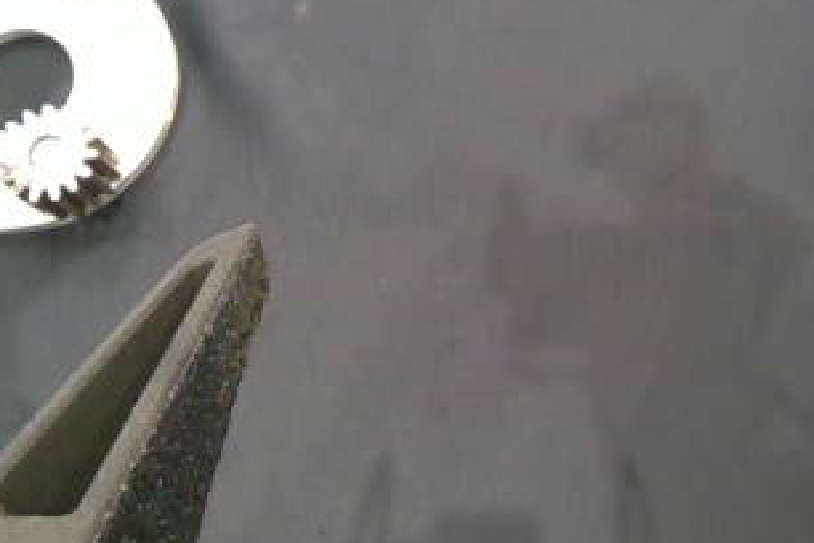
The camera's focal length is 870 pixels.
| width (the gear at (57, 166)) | 2.0 in |
